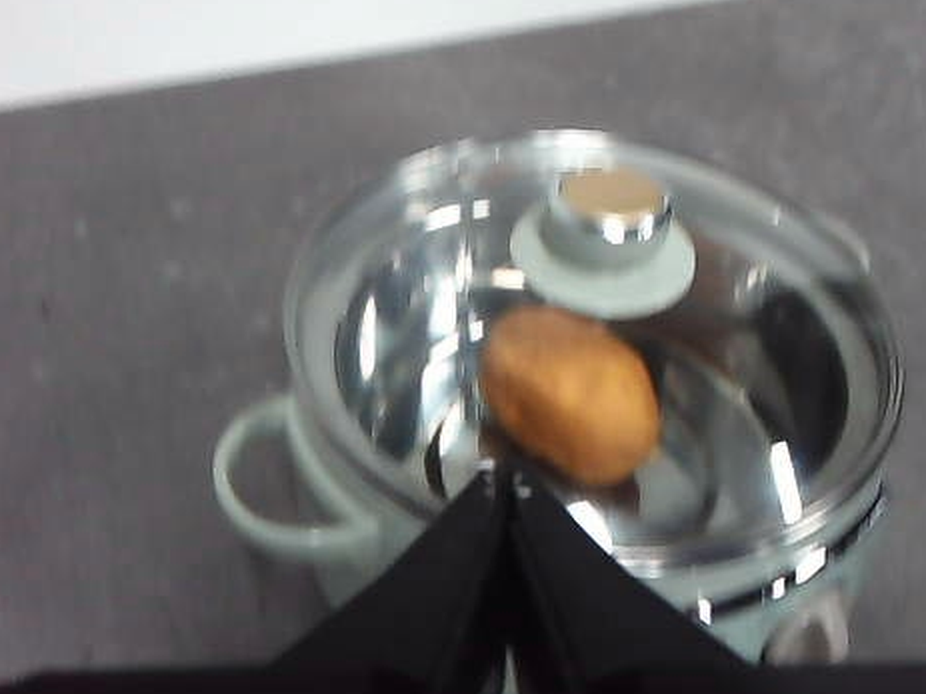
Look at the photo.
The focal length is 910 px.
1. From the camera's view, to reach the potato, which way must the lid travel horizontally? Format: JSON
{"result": "left"}
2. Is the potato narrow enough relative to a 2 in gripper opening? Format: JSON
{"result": false}
